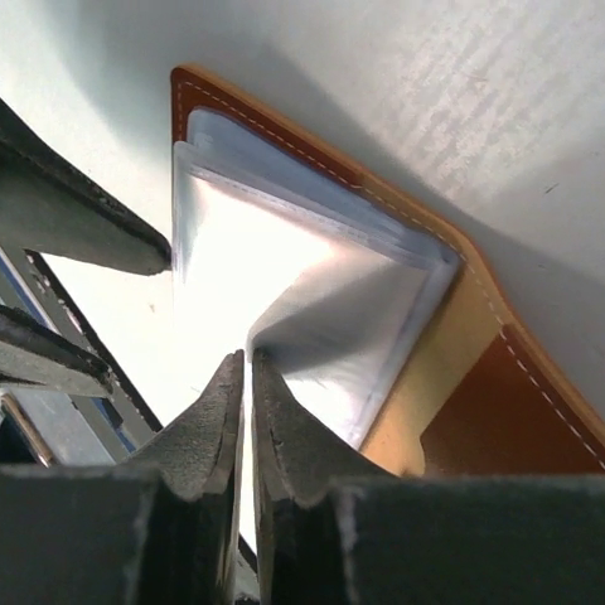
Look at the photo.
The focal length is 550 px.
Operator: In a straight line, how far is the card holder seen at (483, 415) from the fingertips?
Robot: around 61 millimetres
